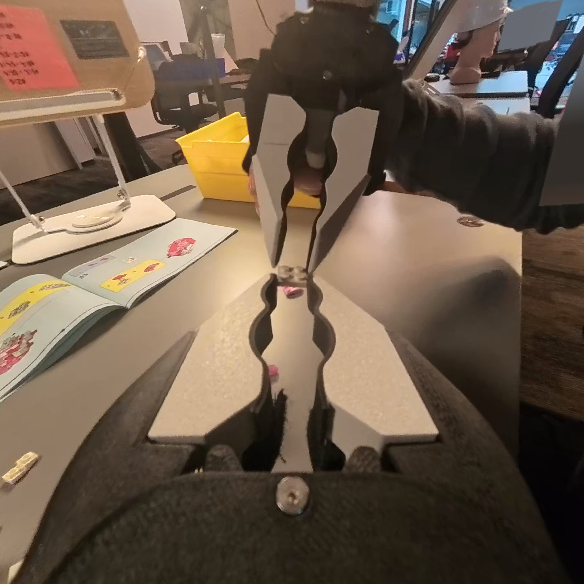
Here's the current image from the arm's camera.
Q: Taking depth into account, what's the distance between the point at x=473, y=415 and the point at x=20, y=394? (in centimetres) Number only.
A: 30.7
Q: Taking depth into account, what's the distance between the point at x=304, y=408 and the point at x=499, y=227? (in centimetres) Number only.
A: 38.3
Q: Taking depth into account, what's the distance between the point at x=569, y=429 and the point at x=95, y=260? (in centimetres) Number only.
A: 59.3
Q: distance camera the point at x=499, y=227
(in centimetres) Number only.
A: 39.0
